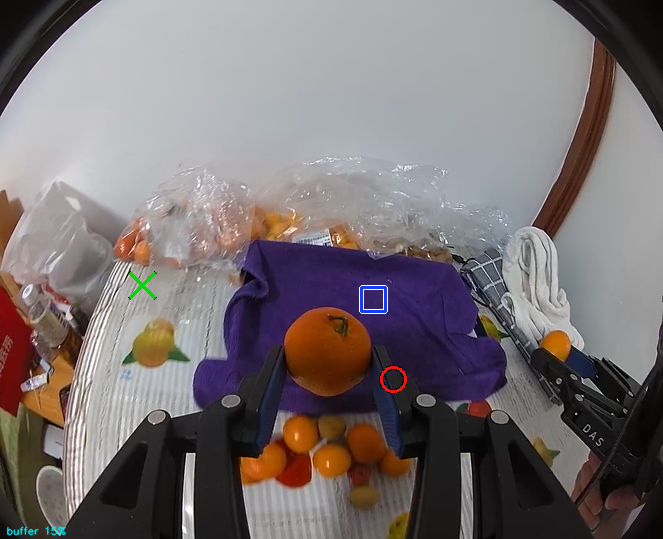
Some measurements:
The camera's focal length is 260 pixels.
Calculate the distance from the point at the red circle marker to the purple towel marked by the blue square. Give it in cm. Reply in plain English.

Roughly 27 cm in a straight line.

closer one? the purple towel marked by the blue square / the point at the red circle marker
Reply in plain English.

The point at the red circle marker is the nearer one.

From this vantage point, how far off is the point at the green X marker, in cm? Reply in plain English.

29 cm, roughly.

